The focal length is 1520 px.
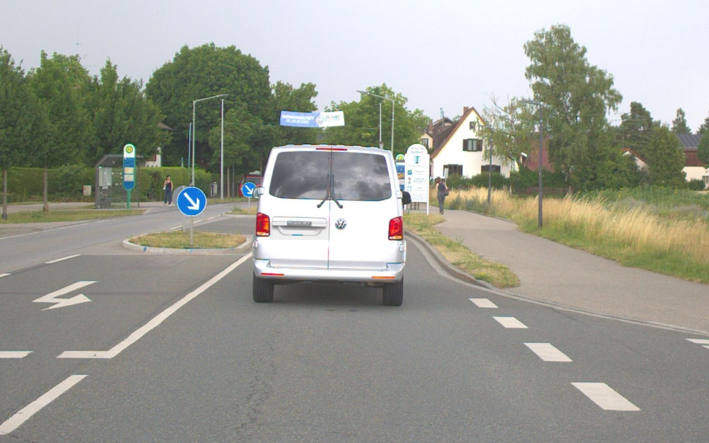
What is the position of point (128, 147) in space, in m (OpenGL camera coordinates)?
(-11.20, 3.64, -75.59)

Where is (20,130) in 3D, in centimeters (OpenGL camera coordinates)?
(-1256, 339, -5721)

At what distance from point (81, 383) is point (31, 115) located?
47.9 meters

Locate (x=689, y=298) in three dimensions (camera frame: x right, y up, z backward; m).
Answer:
(4.66, -1.07, -21.17)

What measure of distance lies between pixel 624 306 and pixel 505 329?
13.5ft

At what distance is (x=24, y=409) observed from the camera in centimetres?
1002

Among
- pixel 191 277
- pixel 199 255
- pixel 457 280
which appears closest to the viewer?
pixel 191 277

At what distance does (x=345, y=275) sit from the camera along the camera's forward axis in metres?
17.7

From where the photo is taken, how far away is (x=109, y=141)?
2954 inches

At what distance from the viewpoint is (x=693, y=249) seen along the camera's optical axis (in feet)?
96.4

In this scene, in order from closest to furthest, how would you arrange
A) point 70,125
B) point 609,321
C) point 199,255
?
point 609,321 < point 199,255 < point 70,125

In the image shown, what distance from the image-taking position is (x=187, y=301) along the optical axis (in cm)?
1848

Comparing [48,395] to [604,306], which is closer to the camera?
[48,395]

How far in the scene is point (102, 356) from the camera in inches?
512

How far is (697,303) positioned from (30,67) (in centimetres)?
4278

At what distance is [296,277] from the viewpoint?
704 inches

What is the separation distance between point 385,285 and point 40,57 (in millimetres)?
43339

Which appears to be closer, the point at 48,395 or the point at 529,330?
the point at 48,395

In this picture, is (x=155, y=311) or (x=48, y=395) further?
(x=155, y=311)

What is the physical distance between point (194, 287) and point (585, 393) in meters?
10.5

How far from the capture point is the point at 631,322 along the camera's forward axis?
17755 millimetres

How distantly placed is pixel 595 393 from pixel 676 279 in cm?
1496

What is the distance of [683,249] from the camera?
30.1 metres
